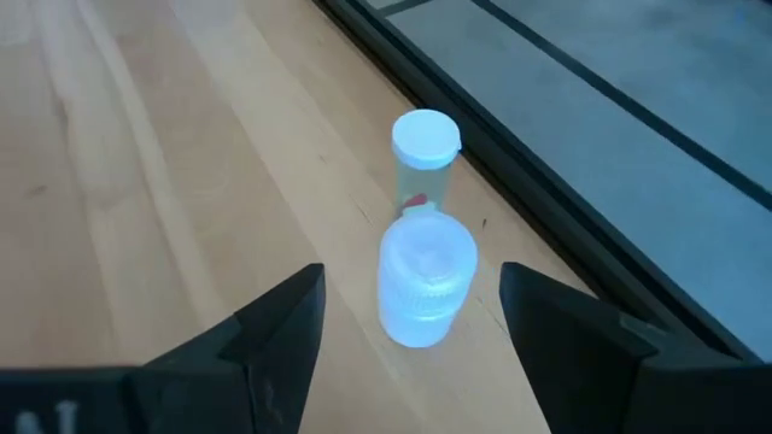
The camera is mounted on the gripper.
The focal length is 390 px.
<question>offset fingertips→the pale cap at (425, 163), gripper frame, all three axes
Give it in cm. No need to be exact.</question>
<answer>right: 0 / up: 2 / forward: 5</answer>
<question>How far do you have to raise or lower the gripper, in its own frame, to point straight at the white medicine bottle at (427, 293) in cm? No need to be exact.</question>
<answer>down: 1</answer>
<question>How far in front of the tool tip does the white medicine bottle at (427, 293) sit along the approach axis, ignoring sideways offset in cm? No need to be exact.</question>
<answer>1</answer>
